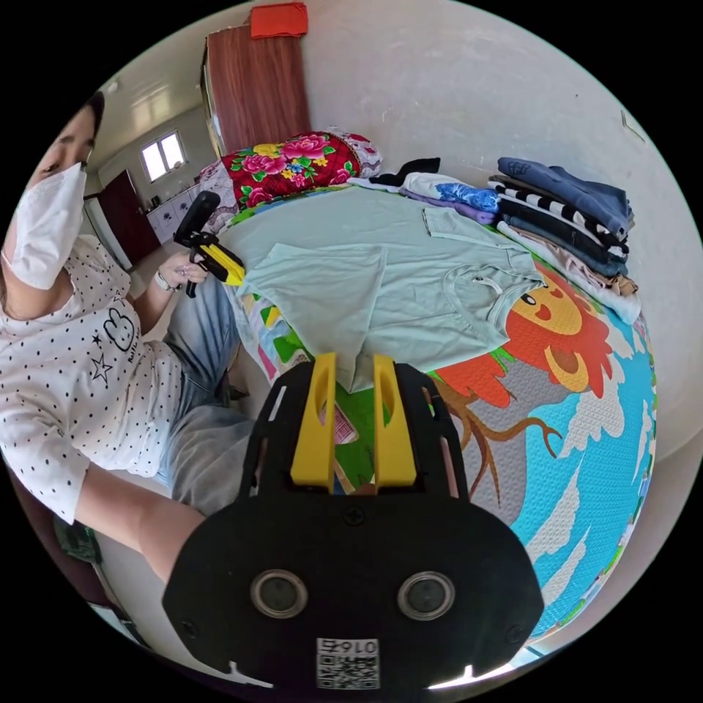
[request] Quick check: how far is the spot at pixel (496, 247) from the spot at pixel (420, 351) in cm?
[reply] 46.9
[request] What distance is there between the spot at pixel (485, 465) and the spot at pixel (503, 373) in cm?
[reply] 12.4
[request] Can you see whether the spot at pixel (435, 368) or the spot at pixel (485, 465) is farther from the camera?
[reply] spot at pixel (435, 368)
